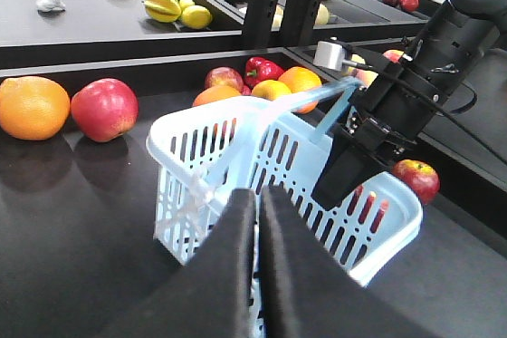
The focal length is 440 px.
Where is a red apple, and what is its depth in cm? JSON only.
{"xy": [104, 106], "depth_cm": 65.3}
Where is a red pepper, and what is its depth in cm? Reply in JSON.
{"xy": [260, 70], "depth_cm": 94.1}
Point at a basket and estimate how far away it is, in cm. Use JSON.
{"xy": [245, 141], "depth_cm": 39.2}
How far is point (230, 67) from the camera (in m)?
0.950
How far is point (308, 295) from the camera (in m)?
0.068
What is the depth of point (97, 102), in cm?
65.3
